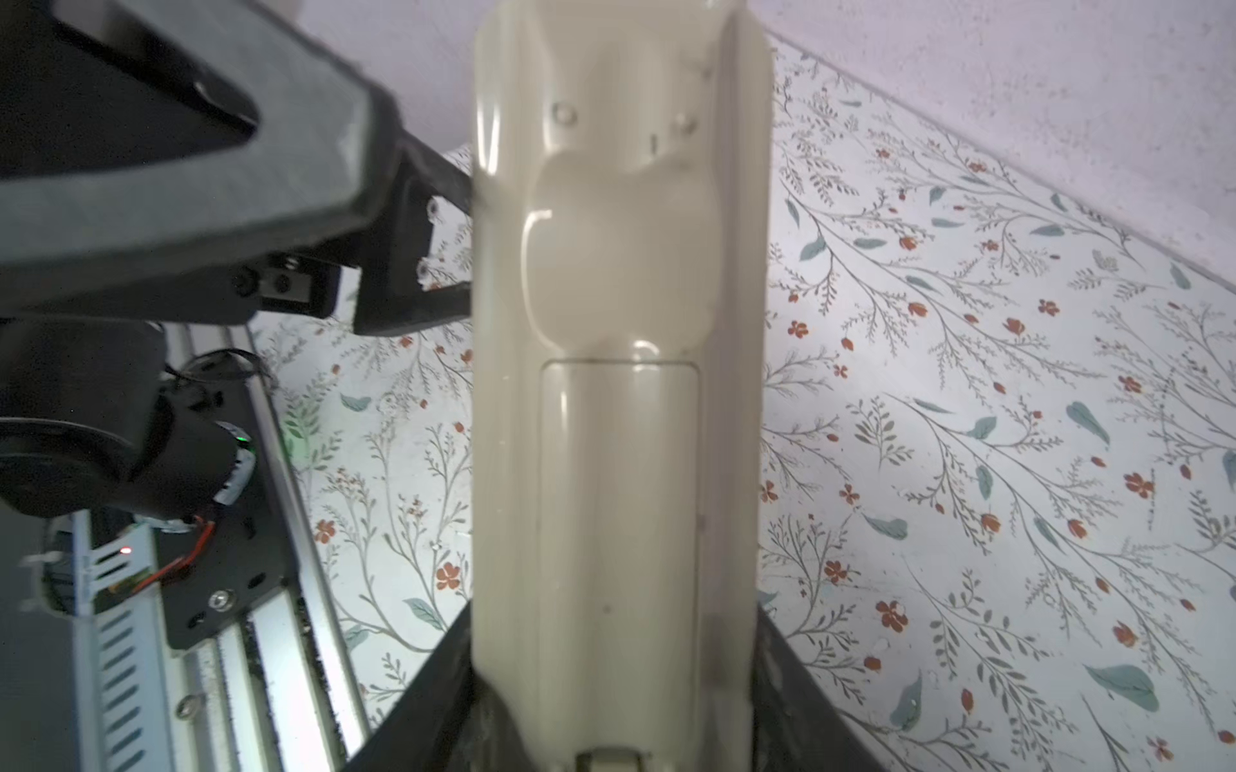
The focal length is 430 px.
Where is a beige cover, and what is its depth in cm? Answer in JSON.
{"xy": [624, 116], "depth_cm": 6.2}
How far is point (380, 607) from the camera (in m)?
0.267
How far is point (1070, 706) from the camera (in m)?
0.235
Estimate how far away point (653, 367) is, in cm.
6.3
